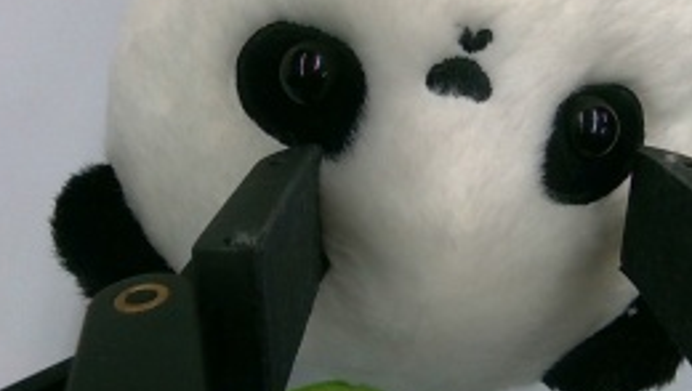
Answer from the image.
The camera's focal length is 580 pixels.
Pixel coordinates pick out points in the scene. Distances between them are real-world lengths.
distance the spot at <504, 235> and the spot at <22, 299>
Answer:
approx 5.9 inches
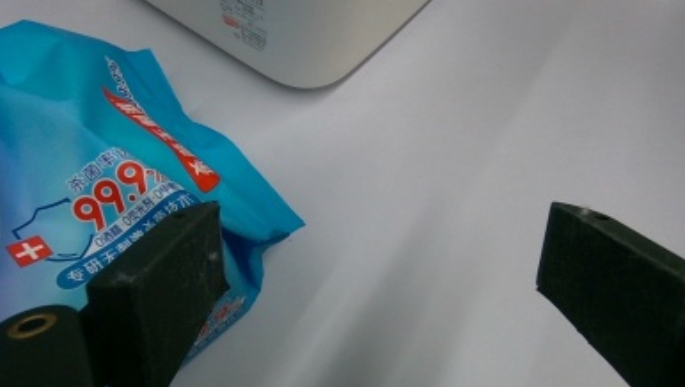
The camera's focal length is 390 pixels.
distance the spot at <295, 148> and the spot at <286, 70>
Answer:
approx 1.5 inches
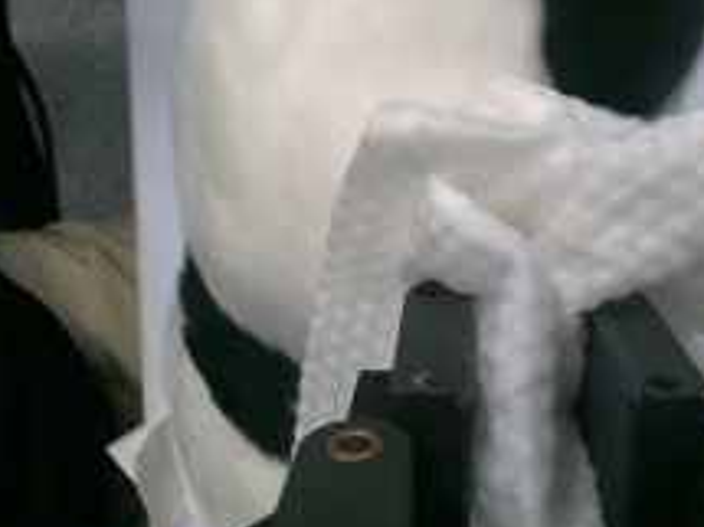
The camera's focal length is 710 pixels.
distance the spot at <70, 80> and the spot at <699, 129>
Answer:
approx 59.3 inches
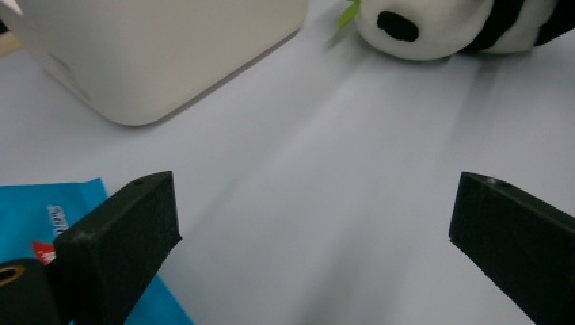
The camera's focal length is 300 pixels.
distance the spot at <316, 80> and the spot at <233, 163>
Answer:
approx 4.9 inches
